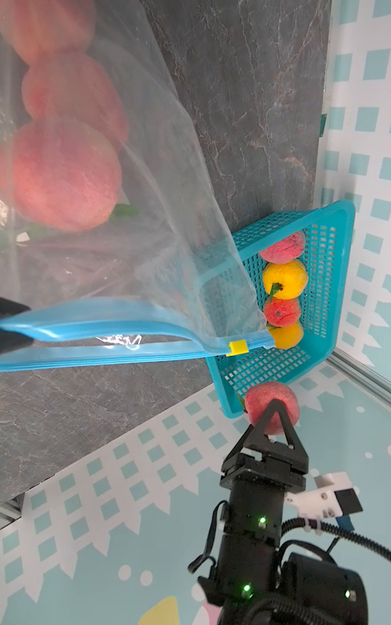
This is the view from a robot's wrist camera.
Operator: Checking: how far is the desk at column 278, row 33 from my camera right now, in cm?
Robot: ~36.4 centimetres
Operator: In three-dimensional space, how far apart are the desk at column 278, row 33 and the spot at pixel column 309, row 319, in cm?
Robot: ~45.2 centimetres
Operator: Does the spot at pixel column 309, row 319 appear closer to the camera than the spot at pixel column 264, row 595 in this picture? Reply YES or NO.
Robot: NO
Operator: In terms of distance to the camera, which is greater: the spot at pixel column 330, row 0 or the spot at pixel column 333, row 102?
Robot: the spot at pixel column 333, row 102
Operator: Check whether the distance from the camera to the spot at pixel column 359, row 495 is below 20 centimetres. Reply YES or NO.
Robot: NO
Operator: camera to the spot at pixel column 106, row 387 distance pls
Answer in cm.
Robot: ~51.9 centimetres
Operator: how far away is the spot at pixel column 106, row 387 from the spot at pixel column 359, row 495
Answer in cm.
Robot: ~46.8 centimetres
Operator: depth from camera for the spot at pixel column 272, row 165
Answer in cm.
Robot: ~45.4 centimetres
